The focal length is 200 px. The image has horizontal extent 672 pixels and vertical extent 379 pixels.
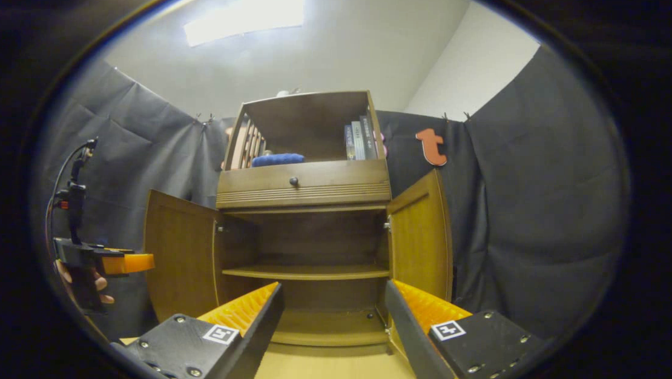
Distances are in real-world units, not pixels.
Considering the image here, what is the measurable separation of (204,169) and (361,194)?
950mm

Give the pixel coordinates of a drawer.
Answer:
(304,184)

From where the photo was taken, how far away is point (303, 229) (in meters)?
0.86

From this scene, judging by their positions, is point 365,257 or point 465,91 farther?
point 465,91

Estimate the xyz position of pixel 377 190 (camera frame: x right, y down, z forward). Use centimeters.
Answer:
(12.1, 0.3, 55.8)

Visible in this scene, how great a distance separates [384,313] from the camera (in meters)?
0.56

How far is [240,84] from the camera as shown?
1973 mm

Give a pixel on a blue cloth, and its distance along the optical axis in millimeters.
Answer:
(278, 159), 632 millimeters

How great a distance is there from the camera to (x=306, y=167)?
1.957 ft

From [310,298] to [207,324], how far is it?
33.03 inches

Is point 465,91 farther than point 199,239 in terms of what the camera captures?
Yes

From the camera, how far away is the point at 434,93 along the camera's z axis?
179.8 cm

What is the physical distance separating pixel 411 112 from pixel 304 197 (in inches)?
98.79

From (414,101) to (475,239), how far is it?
2.27 metres

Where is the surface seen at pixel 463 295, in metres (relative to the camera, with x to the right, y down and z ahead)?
(0.726, 0.647, 0.760)

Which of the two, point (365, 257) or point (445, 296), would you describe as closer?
point (445, 296)

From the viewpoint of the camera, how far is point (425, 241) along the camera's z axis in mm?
322

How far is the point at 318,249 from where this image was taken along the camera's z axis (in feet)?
2.75

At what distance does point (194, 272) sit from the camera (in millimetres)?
376
